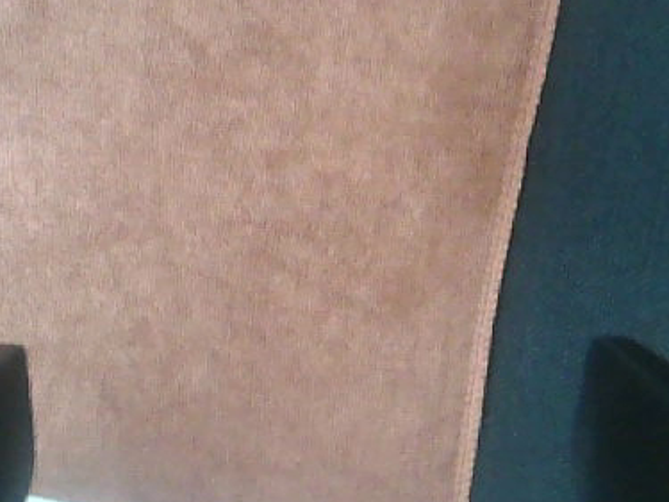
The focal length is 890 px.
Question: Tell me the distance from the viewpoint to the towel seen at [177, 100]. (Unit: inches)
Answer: 10.6in

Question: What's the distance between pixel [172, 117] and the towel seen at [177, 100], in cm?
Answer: 0.5cm

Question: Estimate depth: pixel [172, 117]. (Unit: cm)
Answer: 27.2cm

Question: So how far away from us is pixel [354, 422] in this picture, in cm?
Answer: 28.2cm

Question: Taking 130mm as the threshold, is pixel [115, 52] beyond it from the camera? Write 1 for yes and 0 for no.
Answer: 1

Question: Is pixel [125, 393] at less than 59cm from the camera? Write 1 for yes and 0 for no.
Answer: 1

